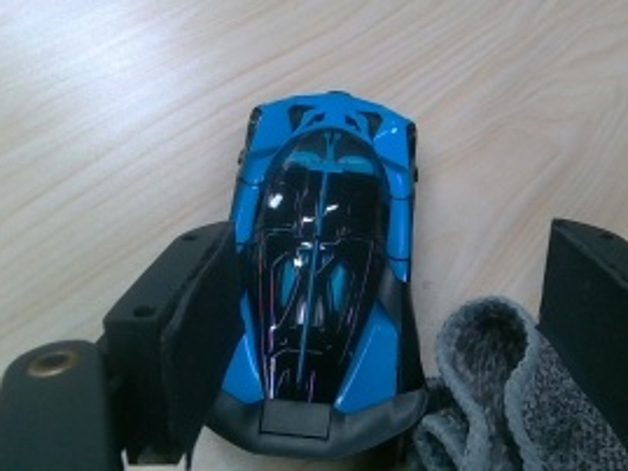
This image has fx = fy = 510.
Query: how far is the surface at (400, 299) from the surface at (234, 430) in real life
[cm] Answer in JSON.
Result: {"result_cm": 6.1}
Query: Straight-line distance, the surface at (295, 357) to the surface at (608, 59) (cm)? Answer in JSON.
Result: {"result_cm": 24.6}
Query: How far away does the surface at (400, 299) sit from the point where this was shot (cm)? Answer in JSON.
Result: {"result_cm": 15.5}
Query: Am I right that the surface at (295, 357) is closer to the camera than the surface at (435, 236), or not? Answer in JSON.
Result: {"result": true}
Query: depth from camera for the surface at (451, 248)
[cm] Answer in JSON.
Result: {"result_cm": 19.7}
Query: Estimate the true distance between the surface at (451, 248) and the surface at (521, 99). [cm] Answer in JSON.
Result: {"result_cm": 10.1}
